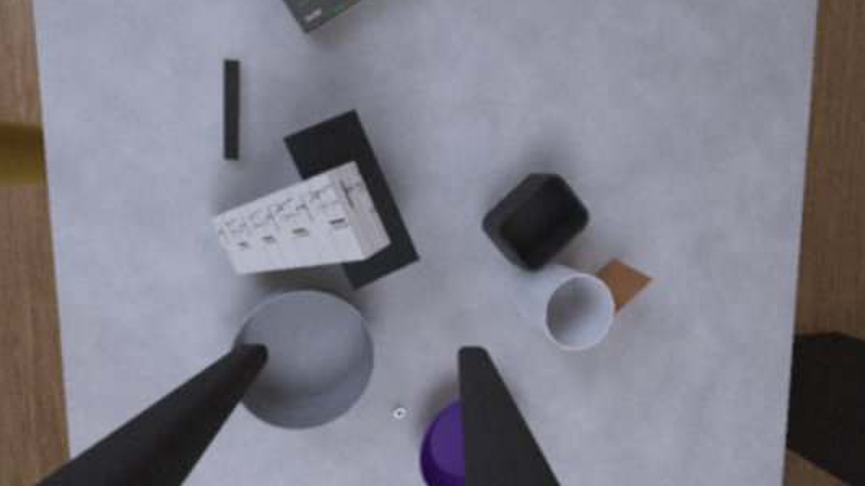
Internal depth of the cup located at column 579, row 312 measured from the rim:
7.3 cm
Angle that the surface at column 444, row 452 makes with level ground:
0 degrees
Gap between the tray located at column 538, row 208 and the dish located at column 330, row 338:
15.2 cm
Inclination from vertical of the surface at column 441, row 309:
90 degrees
